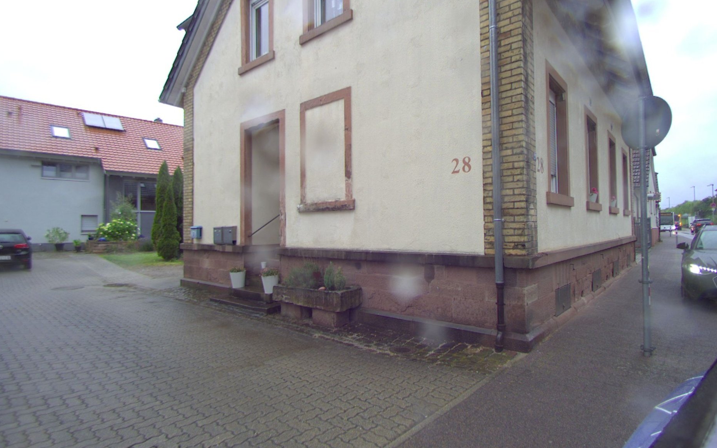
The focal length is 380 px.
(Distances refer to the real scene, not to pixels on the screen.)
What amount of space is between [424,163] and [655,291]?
20.6ft

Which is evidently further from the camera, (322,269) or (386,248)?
(322,269)

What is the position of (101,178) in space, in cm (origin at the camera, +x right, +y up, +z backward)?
(-1698, 292, -2536)

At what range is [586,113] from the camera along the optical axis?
24.7 feet

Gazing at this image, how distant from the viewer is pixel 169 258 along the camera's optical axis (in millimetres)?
17216

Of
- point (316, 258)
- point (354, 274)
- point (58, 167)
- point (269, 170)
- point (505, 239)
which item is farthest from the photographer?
point (58, 167)

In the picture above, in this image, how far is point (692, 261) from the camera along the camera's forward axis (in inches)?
261

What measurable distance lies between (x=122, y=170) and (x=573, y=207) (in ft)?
85.6

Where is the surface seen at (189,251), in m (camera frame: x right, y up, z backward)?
(-4.60, -0.73, -10.48)

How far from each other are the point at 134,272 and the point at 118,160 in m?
14.9

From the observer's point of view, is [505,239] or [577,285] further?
[577,285]

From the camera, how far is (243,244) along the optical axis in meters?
8.70

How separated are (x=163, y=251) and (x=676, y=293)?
17691mm

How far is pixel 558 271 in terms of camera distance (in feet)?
18.7

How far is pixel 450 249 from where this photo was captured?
537 cm

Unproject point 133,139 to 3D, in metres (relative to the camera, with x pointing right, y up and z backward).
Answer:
(-16.64, 6.03, -28.34)

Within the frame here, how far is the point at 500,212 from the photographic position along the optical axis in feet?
15.4

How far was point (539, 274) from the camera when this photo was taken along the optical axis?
5001 mm

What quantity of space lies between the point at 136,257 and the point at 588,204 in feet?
61.8

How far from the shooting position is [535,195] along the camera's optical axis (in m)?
4.90

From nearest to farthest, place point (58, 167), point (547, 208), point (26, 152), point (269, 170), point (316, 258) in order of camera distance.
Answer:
point (547, 208), point (316, 258), point (269, 170), point (26, 152), point (58, 167)

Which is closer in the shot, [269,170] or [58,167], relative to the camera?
[269,170]

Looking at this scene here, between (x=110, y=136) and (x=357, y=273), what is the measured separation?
1113 inches
